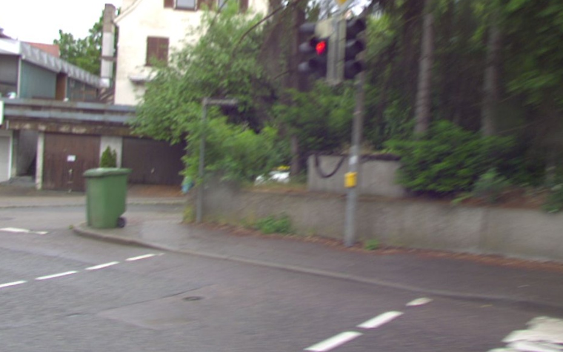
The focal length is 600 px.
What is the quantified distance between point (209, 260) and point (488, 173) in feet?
13.6

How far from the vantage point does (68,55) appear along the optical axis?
78.3 meters

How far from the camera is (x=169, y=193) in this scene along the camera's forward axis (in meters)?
27.7

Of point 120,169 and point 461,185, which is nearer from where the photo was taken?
point 461,185

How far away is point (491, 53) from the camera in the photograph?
28.1 ft

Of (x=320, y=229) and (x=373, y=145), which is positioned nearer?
(x=320, y=229)

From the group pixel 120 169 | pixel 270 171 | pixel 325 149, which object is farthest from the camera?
pixel 120 169

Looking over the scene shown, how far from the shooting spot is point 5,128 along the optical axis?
2747cm

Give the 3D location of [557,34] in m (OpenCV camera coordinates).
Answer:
(3.08, -1.53, 6.75)

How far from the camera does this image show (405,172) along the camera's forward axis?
9.29 meters

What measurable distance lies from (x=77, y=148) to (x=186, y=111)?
6.73m

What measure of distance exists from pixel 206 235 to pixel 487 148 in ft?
16.6

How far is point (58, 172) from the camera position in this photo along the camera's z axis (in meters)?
27.7

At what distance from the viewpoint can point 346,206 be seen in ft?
31.2

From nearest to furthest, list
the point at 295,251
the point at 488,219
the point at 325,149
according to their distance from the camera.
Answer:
the point at 488,219
the point at 295,251
the point at 325,149

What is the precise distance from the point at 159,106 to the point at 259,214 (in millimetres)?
13453

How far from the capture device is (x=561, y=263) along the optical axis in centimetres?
738

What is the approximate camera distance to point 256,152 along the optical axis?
11625 millimetres

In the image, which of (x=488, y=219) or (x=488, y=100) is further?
(x=488, y=100)

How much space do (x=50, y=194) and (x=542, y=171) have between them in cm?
2356

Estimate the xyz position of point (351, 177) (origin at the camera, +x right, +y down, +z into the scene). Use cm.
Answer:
(104, 2, 897)

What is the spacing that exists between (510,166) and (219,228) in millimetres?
5162

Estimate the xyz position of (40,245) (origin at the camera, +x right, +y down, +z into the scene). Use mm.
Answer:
(-4338, 1222, 10894)
